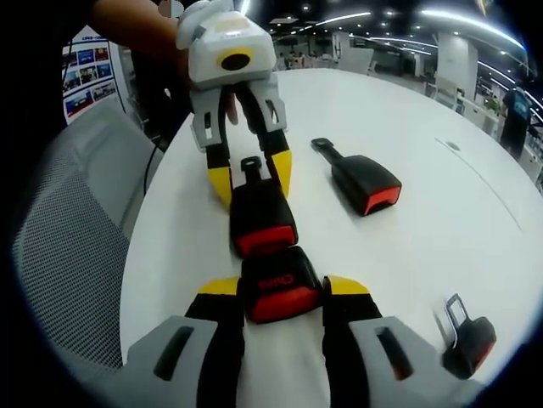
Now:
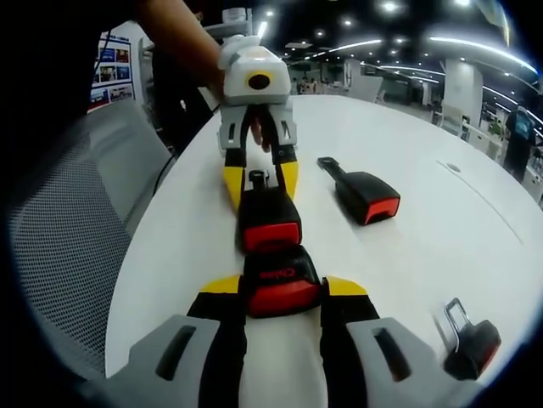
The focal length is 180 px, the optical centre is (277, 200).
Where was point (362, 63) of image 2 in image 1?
[351, 35]
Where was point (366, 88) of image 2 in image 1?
[356, 60]
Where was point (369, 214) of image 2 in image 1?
[369, 205]
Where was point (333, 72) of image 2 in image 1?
[321, 45]
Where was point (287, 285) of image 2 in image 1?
[286, 293]
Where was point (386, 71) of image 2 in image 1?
[376, 43]
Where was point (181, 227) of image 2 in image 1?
[175, 229]
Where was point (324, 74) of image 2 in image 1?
[312, 47]
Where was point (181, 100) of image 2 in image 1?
[165, 88]
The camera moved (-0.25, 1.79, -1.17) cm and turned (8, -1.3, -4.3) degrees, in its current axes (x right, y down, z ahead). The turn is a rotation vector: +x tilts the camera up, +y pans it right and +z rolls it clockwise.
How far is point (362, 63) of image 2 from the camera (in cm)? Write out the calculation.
In image 1: (351, 35)
Lens distortion: too large to triangulate
Estimated depth ≈ 414.7 cm
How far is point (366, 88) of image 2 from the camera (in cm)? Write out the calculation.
In image 1: (356, 60)
Lens distortion: too large to triangulate
Estimated depth ≈ 127.2 cm
